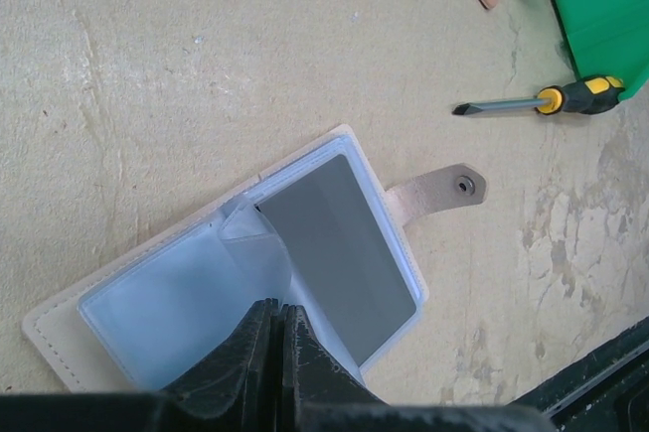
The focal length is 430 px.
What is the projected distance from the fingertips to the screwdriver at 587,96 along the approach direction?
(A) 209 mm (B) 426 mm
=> A
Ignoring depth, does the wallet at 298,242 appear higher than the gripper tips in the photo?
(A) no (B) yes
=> B
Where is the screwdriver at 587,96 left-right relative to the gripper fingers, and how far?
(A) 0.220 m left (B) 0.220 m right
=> B
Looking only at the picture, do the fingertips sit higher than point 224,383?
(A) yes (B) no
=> A
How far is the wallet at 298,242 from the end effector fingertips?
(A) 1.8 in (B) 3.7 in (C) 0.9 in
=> A
